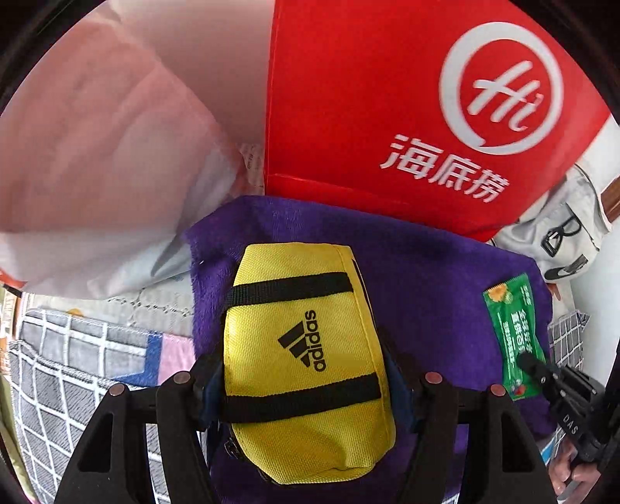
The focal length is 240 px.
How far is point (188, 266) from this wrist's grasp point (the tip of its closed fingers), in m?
0.09

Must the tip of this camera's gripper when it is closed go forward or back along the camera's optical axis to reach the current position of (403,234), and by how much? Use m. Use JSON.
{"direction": "forward", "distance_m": 0.032}

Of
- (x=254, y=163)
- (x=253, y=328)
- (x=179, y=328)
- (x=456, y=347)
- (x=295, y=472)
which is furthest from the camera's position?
(x=254, y=163)

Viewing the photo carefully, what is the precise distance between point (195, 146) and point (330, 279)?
0.315 ft

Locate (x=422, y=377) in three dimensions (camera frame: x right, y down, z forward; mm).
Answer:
(41, 38, 71)

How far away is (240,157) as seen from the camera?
15.0cm

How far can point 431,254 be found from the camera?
0.575ft

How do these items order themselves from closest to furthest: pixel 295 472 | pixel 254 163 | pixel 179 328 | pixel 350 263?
pixel 295 472 → pixel 350 263 → pixel 179 328 → pixel 254 163

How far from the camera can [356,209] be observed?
16.0 cm

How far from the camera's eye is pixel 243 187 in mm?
164

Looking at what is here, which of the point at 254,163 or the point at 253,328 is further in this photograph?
the point at 254,163

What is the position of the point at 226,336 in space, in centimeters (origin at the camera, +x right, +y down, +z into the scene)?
(-3.2, 2.7, 9.0)

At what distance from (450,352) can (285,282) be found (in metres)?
0.15

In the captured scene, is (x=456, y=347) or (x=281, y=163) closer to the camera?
(x=281, y=163)

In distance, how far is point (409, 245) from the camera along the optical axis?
169mm

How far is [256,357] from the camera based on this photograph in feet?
0.28

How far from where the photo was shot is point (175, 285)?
150mm

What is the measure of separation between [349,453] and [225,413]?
48 millimetres

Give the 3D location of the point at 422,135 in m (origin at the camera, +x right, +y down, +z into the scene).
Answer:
(0.059, -0.068, 0.098)

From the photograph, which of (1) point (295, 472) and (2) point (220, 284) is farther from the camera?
(2) point (220, 284)

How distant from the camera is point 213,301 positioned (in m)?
0.12

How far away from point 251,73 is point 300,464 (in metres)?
0.23

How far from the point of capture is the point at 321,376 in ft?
0.27

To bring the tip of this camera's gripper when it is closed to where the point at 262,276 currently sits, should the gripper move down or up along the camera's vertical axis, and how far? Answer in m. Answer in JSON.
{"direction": "up", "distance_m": 0.032}

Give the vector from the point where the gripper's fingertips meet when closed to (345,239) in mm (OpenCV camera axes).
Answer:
(27, -55, 29)

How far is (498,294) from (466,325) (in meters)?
0.07

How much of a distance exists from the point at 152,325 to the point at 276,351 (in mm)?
106
